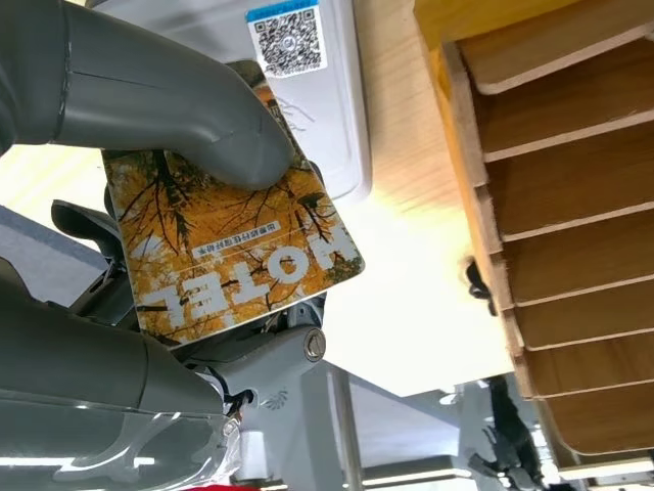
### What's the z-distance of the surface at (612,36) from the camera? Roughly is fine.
~11 centimetres.

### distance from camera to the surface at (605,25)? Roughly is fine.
~12 centimetres.

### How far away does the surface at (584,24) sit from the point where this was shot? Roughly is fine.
~12 centimetres.

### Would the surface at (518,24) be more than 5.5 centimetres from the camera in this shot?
Yep.

